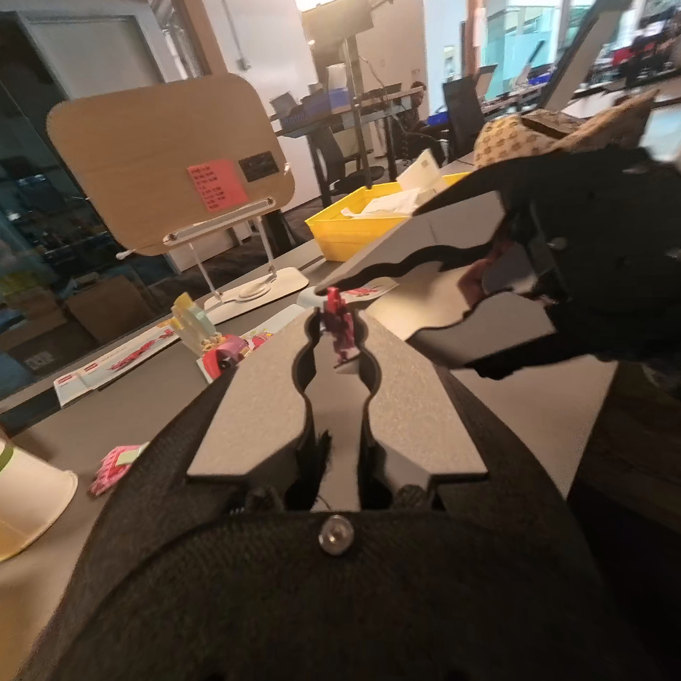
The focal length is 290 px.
How far is the spot at (103, 202) from me, looking through this camera (m)? Roughly is fine.

0.5

Tell me the distance from the camera to the spot at (372, 116). (Unit: m) Roughly is fine.

2.3

distance camera the spot at (467, 70)
(Unit: m) Roughly is fine.

4.8

Tell me how far into the scene the spot at (664, 107) sits, measured from the camera. (Unit: m) Roughly is fine.

1.1

If I'm looking through this camera, how far away is the spot at (392, 159) (m)? Roughly is fine.

3.1

